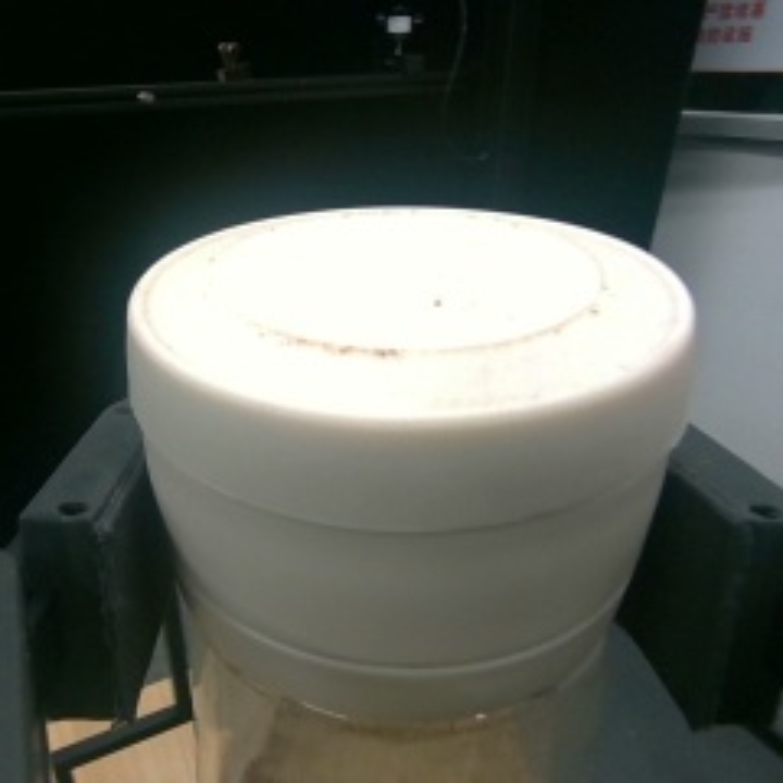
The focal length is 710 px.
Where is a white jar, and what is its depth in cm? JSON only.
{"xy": [409, 367], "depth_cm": 6.3}
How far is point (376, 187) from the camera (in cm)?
124.9
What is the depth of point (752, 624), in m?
0.074
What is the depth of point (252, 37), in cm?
112.5
